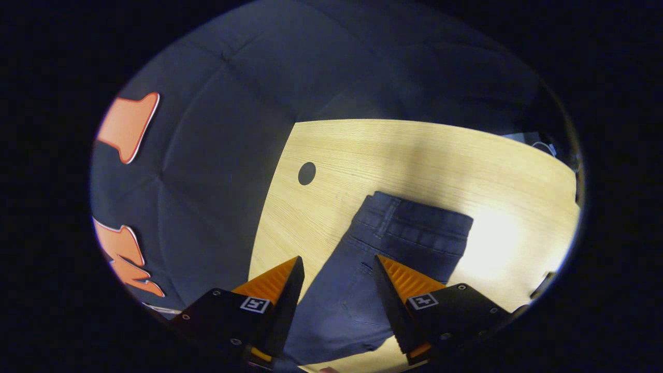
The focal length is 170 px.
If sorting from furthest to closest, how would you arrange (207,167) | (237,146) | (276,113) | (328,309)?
(276,113), (237,146), (207,167), (328,309)

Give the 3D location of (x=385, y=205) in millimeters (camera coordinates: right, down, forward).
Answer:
(78, 24, 234)

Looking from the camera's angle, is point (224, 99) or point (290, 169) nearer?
point (224, 99)

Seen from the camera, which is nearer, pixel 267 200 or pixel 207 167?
pixel 207 167

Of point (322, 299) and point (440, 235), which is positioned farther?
point (322, 299)

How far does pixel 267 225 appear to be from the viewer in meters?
0.431

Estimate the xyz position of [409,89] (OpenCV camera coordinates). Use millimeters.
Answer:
(284, -426, 456)

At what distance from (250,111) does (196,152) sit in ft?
0.575

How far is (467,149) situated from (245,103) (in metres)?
0.468

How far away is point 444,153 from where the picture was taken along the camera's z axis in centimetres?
20.1

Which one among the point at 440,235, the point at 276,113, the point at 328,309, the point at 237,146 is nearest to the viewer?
the point at 440,235

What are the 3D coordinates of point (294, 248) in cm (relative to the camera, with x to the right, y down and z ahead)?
(-8.3, 14.5, 34.3)

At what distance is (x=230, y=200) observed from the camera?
1.225ft

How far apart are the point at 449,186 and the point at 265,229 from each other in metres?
0.448

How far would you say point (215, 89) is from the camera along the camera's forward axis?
23.2 cm

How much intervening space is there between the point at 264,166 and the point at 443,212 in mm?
429

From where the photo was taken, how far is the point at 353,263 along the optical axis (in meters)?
0.238

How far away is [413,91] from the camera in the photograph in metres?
0.463

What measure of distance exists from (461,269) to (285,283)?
8.25 inches

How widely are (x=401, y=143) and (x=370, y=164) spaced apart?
0.069 meters

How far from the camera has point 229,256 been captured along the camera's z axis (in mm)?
408

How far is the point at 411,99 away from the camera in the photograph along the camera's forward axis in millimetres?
503

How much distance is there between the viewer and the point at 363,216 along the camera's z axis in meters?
0.254
